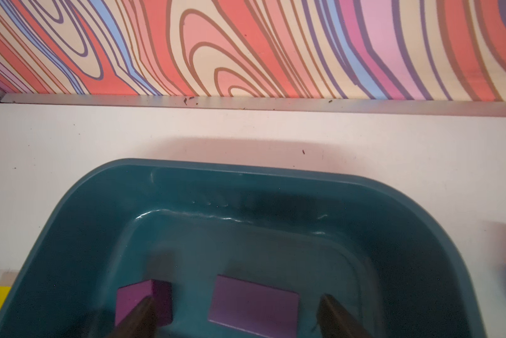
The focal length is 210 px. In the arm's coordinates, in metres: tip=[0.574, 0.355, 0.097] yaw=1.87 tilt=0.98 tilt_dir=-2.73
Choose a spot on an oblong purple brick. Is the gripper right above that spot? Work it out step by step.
Oblong purple brick: at (253, 309)
Where the gripper would land: (252, 310)
Error right in the picture ≈ 0.001 m
Error up in the picture ≈ 0.001 m
Picture right, in the arm's axes = (cos(yaw), sin(yaw)) = (cos(1.87), sin(1.87)) = (-0.295, 0.956)
Picture up, in the arm's axes = (-sin(yaw), cos(yaw)) = (-0.956, -0.295)
Move = error right × picture right + error up × picture up = 0.001 × (-0.295, 0.956) + 0.001 × (-0.956, -0.295) = (-0.001, 0.001) m
Target = tip + move = (0.574, 0.355) + (-0.001, 0.001) = (0.573, 0.356) m
Length of the move = √((-0.001)² + 0.001²) = 0.001 m
Lined up (within 0.02 m)? 0.001 < 0.02, so yes
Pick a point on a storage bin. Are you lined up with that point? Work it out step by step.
Storage bin: at (270, 182)
Where the gripper would land: (252, 310)
Error right in the picture ≈ 0.019 m
Error up in the picture ≈ 0.068 m
Picture right, in the arm's axes = (cos(yaw), sin(yaw)) = (cos(1.87), sin(1.87)) = (-0.295, 0.956)
Picture up, in the arm's axes = (-sin(yaw), cos(yaw)) = (-0.956, -0.295)
Move = error right × picture right + error up × picture up = 0.019 × (-0.295, 0.956) + 0.068 × (-0.956, -0.295) = (-0.071, -0.002) m
Target = tip + move = (0.574, 0.355) + (-0.071, -0.002) = (0.503, 0.353) m
Length of the move = √((-0.071)² + (-0.002)²) = 0.071 m
Lined up (within 0.02 m)? 0.071 ≥ 0.02, so no
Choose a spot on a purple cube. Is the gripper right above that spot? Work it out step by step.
Purple cube: at (131, 299)
Where the gripper would land: (252, 310)
Error right in the picture ≈ -0.086 m
Error up in the picture ≈ 0.006 m
Picture right, in the arm's axes = (cos(yaw), sin(yaw)) = (cos(1.87), sin(1.87)) = (-0.295, 0.956)
Picture up, in the arm's axes = (-sin(yaw), cos(yaw)) = (-0.956, -0.295)
Move = error right × picture right + error up × picture up = -0.086 × (-0.295, 0.956) + 0.006 × (-0.956, -0.295) = (0.020, -0.084) m
Target = tip + move = (0.574, 0.355) + (0.020, -0.084) = (0.594, 0.271) m
Length of the move = √(0.020² + (-0.084)²) = 0.086 m
Lined up (within 0.02 m)? 0.086 ≥ 0.02, so no
